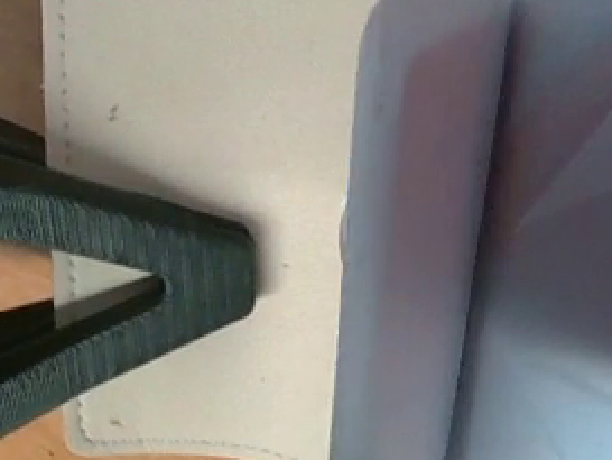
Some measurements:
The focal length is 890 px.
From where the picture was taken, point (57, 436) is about 22 cm away.
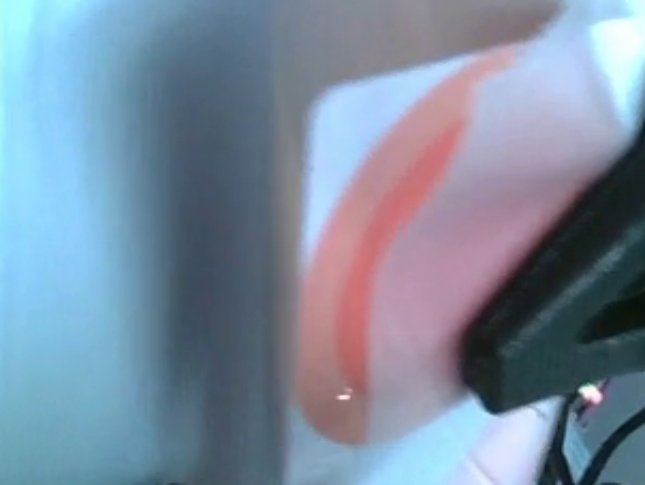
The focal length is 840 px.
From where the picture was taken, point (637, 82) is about 10 cm away.
